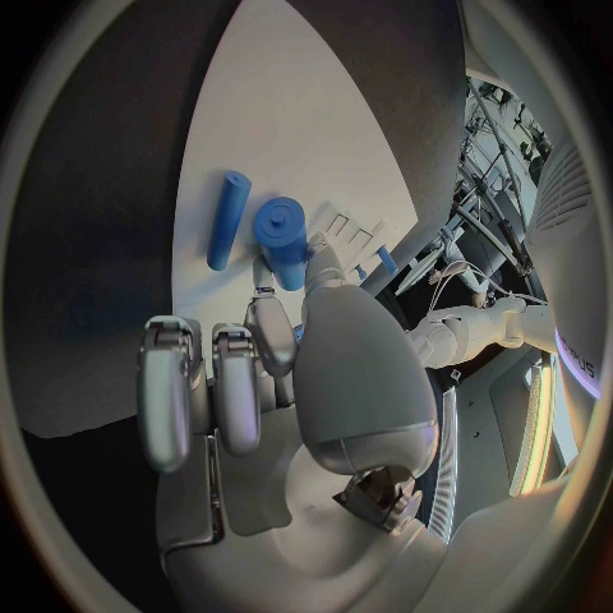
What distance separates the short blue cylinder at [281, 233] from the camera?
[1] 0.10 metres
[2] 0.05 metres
[1] 0.10 metres

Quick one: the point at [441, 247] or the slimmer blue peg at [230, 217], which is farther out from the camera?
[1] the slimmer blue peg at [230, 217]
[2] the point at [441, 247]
[2] the point at [441, 247]

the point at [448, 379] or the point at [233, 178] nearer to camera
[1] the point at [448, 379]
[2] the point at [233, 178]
[2] the point at [233, 178]

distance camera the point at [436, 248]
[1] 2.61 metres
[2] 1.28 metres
[2] 1.28 metres

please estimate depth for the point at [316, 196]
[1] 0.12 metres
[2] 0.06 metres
[1] 0.12 metres

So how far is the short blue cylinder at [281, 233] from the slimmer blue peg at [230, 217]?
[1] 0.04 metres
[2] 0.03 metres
[2] 0.03 metres

